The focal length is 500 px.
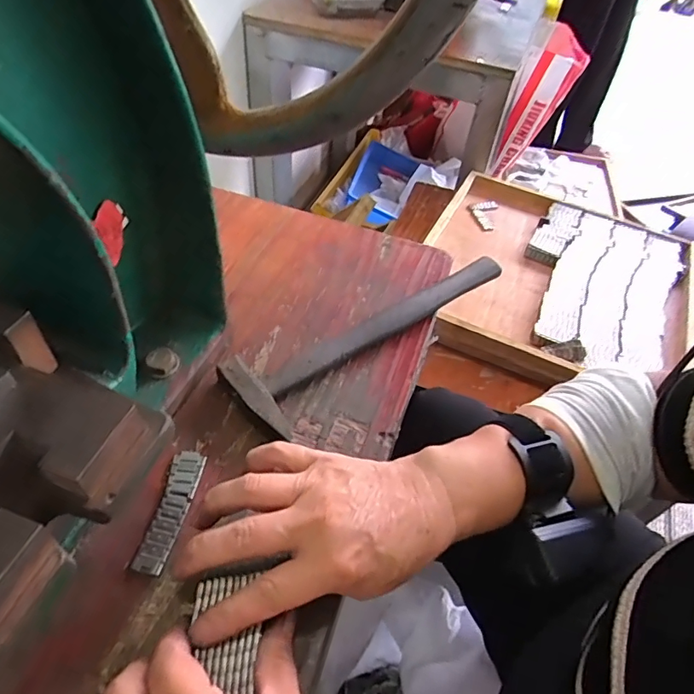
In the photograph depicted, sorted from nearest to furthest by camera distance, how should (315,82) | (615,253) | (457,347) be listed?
1. (457,347)
2. (615,253)
3. (315,82)

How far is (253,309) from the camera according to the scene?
0.432 meters

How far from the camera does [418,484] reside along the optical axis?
28.3cm

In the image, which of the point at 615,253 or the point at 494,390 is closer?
the point at 494,390

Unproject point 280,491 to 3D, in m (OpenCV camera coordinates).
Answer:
(-0.035, 0.077, 0.267)

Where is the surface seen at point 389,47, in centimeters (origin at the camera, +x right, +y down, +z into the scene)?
(2.3, -16.2, 27.1)

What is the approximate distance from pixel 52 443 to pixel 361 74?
25.0 centimetres

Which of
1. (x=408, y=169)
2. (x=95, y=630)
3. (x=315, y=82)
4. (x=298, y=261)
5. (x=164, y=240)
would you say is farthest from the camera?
(x=408, y=169)

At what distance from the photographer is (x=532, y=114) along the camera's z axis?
1497mm

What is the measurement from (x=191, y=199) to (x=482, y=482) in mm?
253

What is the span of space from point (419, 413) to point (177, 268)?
1.006 feet

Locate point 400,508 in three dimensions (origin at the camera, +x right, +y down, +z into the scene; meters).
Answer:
(0.029, 0.087, 0.269)

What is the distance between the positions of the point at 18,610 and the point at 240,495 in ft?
0.337

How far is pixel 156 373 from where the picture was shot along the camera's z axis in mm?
344

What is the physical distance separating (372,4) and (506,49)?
0.871 feet

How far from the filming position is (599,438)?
326 mm

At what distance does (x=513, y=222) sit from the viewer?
89.3 centimetres

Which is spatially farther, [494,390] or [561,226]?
[561,226]

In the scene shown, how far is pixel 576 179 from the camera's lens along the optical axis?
1.830m

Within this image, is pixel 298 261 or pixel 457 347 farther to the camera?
pixel 457 347

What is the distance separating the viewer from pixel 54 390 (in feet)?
0.777

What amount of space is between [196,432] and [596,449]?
26.6cm

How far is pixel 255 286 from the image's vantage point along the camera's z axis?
1.466 ft
